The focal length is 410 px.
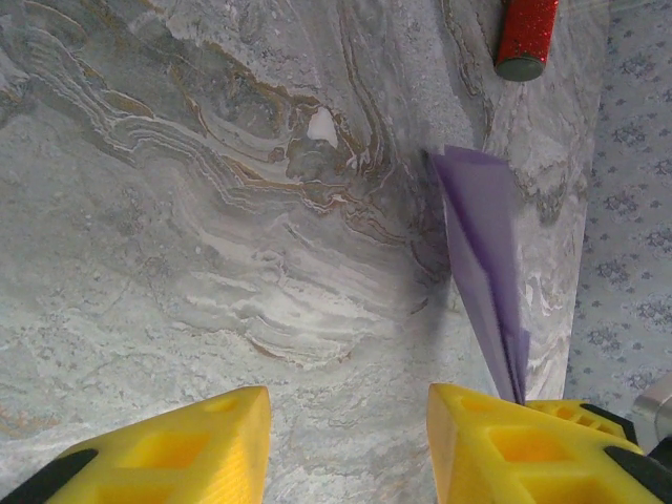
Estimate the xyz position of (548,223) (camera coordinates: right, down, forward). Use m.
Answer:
(0.253, -0.036, 0.500)

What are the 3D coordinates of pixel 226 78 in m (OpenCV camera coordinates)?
(-0.046, -0.071, 0.166)

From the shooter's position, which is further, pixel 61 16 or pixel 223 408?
pixel 61 16

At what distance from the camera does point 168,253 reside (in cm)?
15.5

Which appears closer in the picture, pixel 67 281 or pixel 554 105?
pixel 67 281

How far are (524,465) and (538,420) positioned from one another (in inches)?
0.58

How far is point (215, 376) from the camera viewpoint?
176mm

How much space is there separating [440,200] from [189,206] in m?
0.195

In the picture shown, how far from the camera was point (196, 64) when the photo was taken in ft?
0.511

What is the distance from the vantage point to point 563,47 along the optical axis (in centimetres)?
47.8

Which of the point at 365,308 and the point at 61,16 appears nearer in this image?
the point at 61,16

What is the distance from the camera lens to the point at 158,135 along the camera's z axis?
0.148 meters

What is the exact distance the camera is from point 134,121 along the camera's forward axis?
14.2cm

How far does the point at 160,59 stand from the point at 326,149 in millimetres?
88

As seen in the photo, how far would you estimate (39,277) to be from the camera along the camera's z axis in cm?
12.6

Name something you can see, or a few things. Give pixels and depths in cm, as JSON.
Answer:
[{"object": "tabletop", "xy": [158, 210], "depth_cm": 15.1}]

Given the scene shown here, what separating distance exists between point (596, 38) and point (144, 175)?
67.6cm

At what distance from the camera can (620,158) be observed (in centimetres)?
67.2
